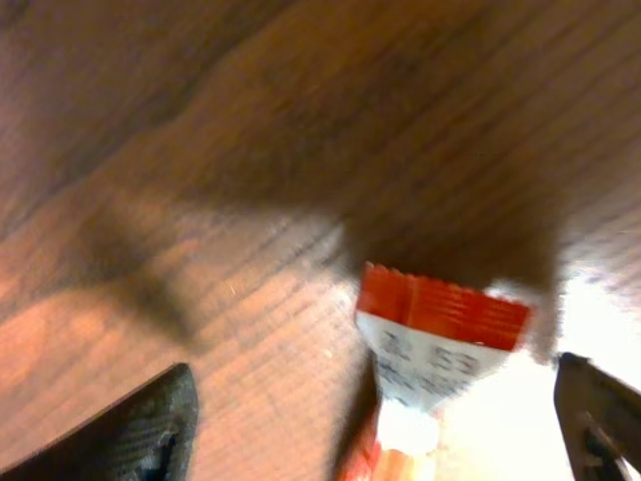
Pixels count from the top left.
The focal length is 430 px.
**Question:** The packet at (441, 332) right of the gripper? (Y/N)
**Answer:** Y

